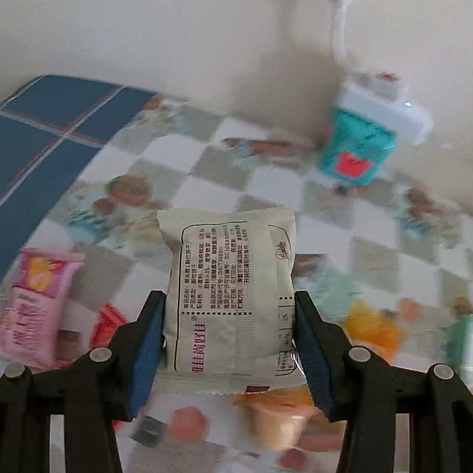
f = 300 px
| distance between the jelly cup seen at (278, 422) and the cream snack packet seen at (230, 296) | 5.1 inches |
